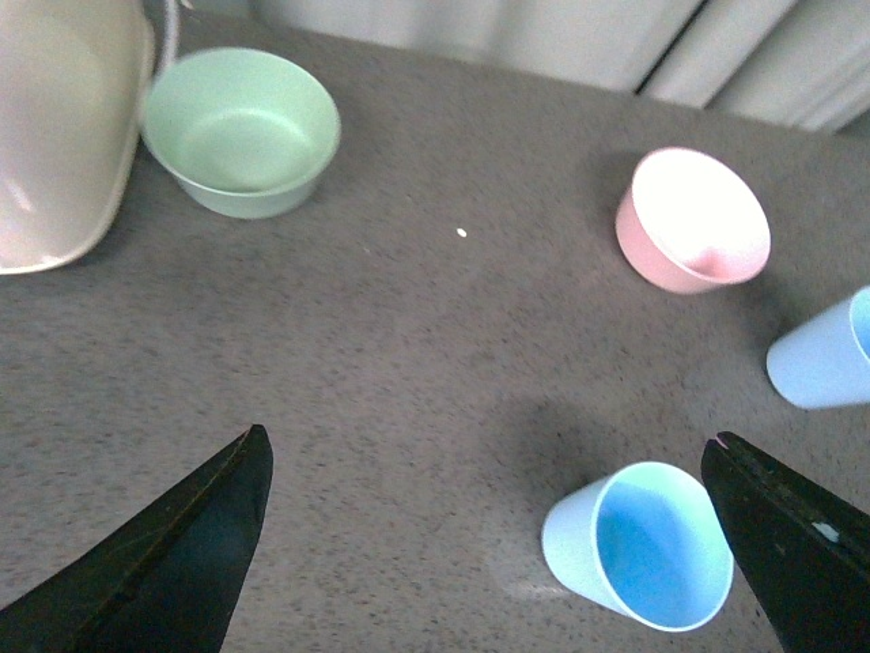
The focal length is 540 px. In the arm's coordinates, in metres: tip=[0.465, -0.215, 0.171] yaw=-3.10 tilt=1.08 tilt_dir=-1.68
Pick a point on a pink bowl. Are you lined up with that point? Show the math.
Pink bowl: pixel (692, 221)
Where the gripper would land, going straight down: (325, 579)
Offset right in the image ≈ 0.261 m
Offset up in the image ≈ 0.275 m
Image right, in the arm's axes = (cos(yaw), sin(yaw)) = (cos(-3.10), sin(-3.10)) = (-0.999, -0.042)
Image up, in the arm's axes = (-sin(yaw), cos(yaw)) = (0.042, -0.999)
Move = offset right * image right + offset up * image up = 0.261 * (-0.999, -0.042) + 0.275 * (0.042, -0.999) = (-0.249, -0.286) m
Target = tip + move = (0.465, -0.215) + (-0.249, -0.286) = (0.216, -0.501) m
Distance to move = sqrt((-0.249)^2 + (-0.286)^2) = 0.379 m
Lined up (within 0.02 m)? 0.379 >= 0.02, so no
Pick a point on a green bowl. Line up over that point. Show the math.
Green bowl: pixel (241, 131)
Where the gripper would land, going straight down: (325, 579)
Offset right in the image ≈ -0.096 m
Offset up in the image ≈ 0.284 m
Image right, in the arm's axes = (cos(yaw), sin(yaw)) = (cos(-3.10), sin(-3.10)) = (-0.999, -0.042)
Image up, in the arm's axes = (-sin(yaw), cos(yaw)) = (0.042, -0.999)
Move = offset right * image right + offset up * image up = -0.096 * (-0.999, -0.042) + 0.284 * (0.042, -0.999) = (0.108, -0.280) m
Target = tip + move = (0.465, -0.215) + (0.108, -0.280) = (0.573, -0.495) m
Distance to move = sqrt(0.108^2 + (-0.280)^2) = 0.300 m
Already lined up (within 0.02 m)? 0.300 >= 0.02, so no
